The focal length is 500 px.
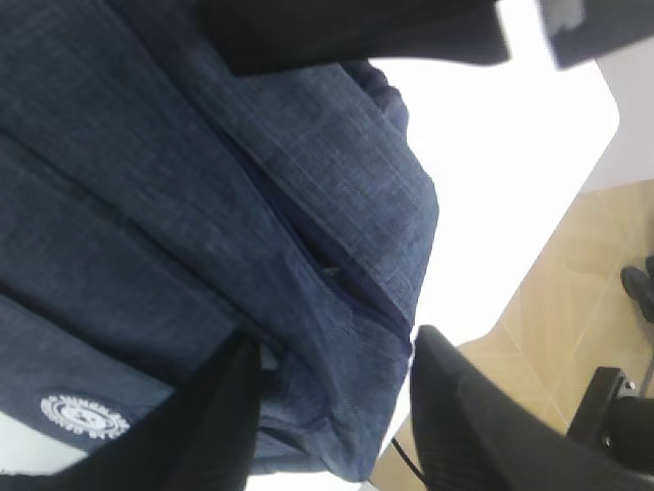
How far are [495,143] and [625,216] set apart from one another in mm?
2387

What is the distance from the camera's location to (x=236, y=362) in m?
0.097

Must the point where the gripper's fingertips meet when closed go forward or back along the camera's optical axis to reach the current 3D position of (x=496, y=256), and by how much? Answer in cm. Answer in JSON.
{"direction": "forward", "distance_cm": 37.1}

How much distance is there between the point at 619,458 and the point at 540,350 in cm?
155.9

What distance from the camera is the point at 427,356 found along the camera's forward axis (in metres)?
0.102

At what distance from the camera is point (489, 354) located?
1.775m

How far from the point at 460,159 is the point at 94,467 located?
0.450 meters

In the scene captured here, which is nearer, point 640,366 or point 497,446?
point 497,446

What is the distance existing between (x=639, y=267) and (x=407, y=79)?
258.3cm

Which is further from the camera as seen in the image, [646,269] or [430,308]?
[646,269]

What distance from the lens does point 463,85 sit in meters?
0.491

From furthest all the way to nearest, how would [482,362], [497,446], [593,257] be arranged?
[593,257]
[482,362]
[497,446]

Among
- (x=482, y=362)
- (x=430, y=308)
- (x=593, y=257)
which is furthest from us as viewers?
(x=593, y=257)

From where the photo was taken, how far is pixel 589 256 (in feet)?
7.418

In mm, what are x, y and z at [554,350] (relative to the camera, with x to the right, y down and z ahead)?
(903, 482, 2013)

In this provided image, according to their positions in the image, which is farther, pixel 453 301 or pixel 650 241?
pixel 650 241

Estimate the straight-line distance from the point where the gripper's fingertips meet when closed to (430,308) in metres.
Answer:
0.325

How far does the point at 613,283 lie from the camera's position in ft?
7.737

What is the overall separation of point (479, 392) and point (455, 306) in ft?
1.232

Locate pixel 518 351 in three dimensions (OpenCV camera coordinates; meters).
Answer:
(0.708, 0.452, 1.871)

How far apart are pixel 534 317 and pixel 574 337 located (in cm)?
29.5

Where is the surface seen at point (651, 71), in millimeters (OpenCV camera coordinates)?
(576, -280, 901)

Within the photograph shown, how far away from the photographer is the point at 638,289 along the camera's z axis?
243.3 centimetres

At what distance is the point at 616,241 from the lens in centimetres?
242.5

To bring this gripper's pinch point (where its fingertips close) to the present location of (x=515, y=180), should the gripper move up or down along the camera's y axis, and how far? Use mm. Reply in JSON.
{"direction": "up", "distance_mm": 85}

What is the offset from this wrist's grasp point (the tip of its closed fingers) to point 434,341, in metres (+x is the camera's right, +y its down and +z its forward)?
(0.020, -0.012, -0.013)

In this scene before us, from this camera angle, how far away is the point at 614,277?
2.373 m
